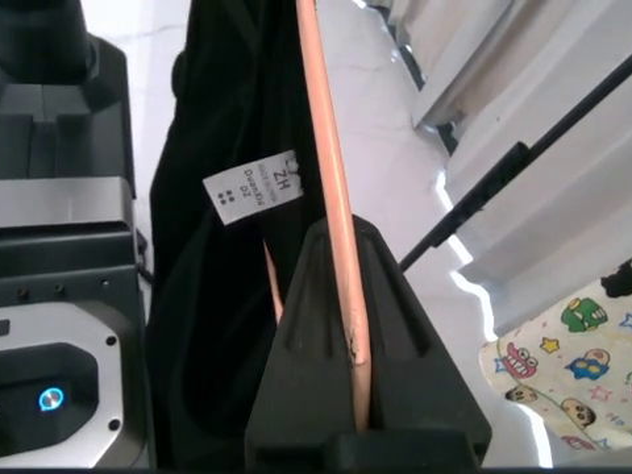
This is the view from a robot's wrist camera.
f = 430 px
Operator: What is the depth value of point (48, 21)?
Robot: Depth: 0.37 metres.
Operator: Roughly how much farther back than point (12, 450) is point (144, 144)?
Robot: The gap is 1.05 metres.
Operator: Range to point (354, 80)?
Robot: Approximately 2.00 metres.
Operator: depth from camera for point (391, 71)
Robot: I'd estimate 2.14 metres.
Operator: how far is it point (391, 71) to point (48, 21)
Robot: I get 1.99 metres.
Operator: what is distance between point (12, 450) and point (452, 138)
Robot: They're about 1.95 metres apart.
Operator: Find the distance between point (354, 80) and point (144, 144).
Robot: It's about 1.08 metres.
